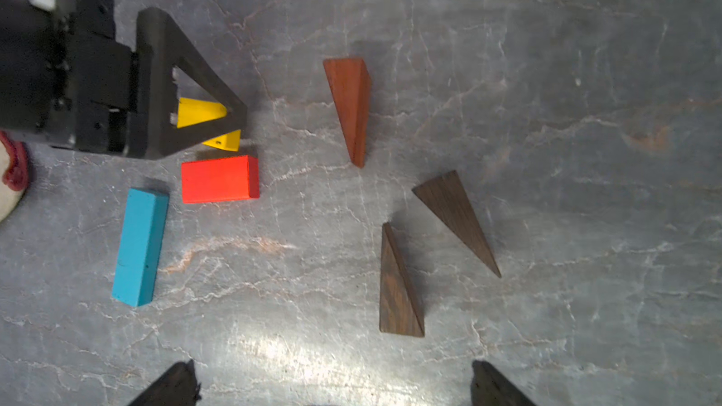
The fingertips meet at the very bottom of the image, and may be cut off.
**does the tool need to go right to center on the teal bar at (146, 204)**
no

**If the end effector travels 4 inches straight along where it's pointed, does it stop short of the teal bar at (146, 204)?**
yes

